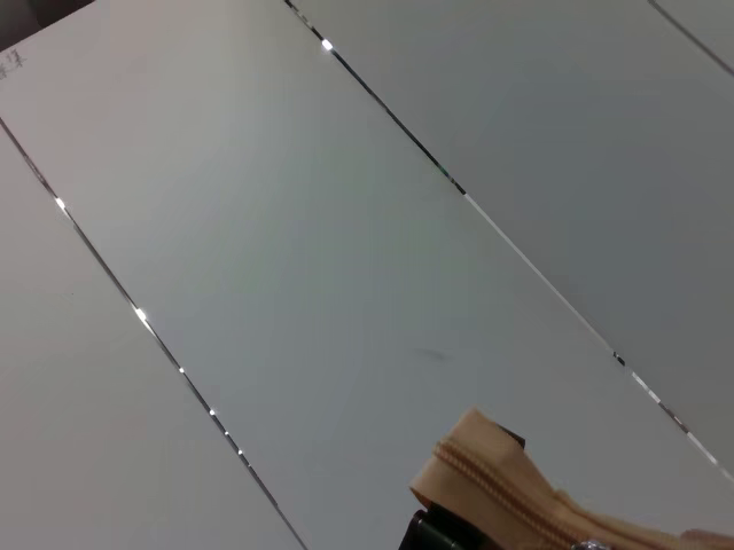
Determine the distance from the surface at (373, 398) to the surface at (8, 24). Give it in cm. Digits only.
198.0
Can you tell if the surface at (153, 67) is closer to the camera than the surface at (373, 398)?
No
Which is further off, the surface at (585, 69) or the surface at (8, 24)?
surface at (8, 24)
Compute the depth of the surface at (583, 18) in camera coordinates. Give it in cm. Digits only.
88.6
